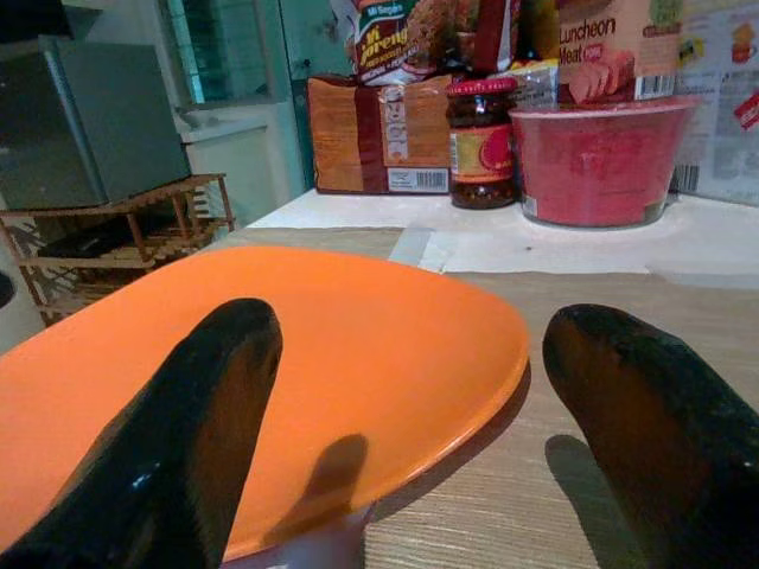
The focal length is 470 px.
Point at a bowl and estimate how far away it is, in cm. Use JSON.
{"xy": [597, 162], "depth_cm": 33.1}
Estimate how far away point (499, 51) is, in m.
0.435
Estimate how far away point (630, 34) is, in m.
0.304
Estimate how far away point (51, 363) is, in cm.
22.4
